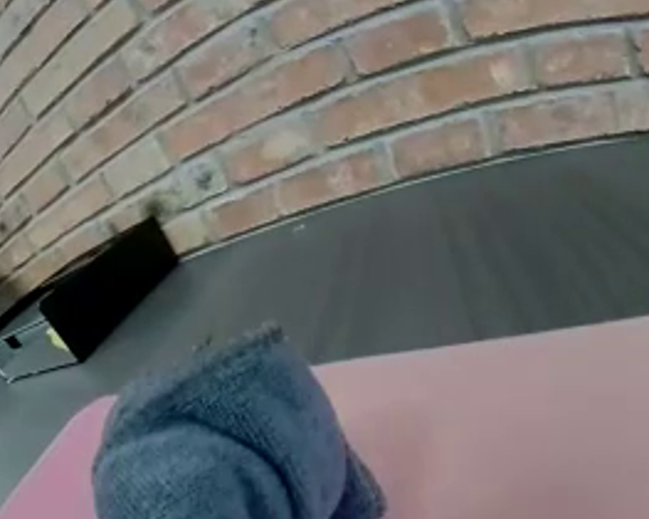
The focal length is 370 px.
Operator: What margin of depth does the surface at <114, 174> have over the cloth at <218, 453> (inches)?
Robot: 17.3 inches
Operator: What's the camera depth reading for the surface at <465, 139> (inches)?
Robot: 17.6 inches
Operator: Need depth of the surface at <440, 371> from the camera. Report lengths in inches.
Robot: 6.6 inches
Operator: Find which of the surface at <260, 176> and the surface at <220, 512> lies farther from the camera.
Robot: the surface at <260, 176>
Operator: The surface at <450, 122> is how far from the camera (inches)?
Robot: 17.4 inches
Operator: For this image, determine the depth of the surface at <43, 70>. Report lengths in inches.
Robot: 18.0 inches
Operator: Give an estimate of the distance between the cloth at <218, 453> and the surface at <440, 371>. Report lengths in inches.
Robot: 4.7 inches
